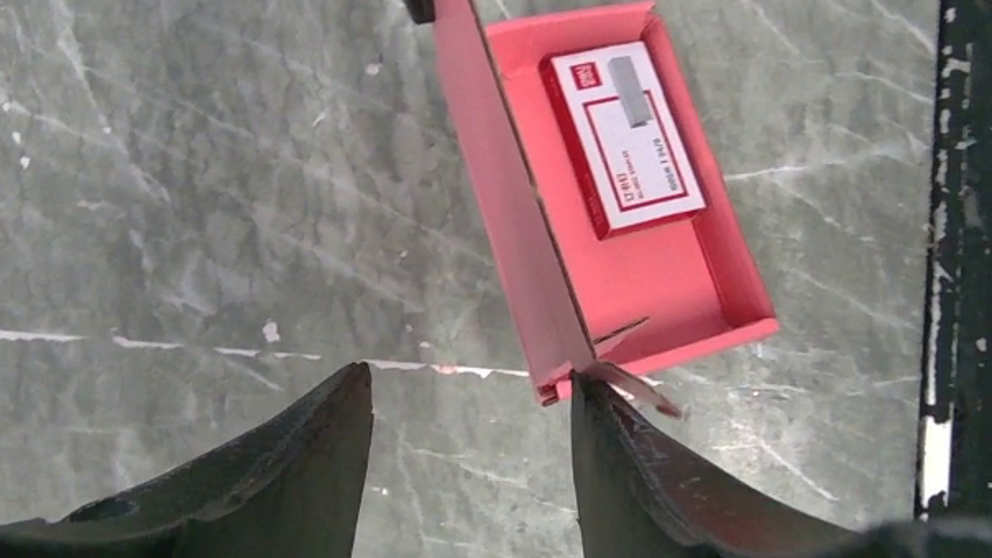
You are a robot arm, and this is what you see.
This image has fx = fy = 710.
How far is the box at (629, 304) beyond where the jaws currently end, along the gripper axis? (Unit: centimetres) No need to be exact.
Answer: 8
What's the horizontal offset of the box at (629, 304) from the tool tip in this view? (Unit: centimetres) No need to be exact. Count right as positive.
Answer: 5
